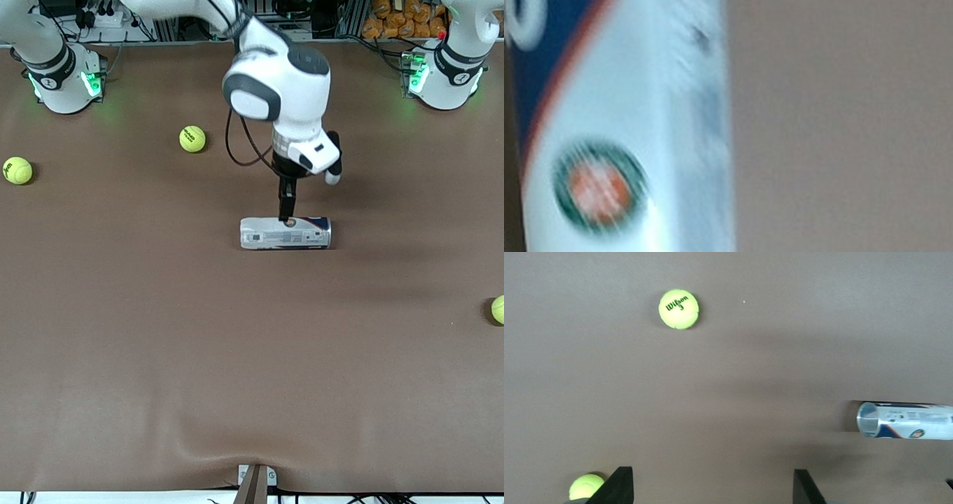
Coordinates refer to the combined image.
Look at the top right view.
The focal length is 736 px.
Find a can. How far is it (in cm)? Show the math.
Location: (616, 228)
Edge pixels: (521, 193), (733, 174)
Apparent size = sqrt((733 - 521)^2 + (193 - 174)^2) = 213 px
Actual size ≈ 7.2 cm
Depth = focal length * actual size / apparent size = 736 * 7.2 / 213 = 24.9 cm
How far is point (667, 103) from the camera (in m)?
0.229
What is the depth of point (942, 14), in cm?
29.9
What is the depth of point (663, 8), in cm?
22.4
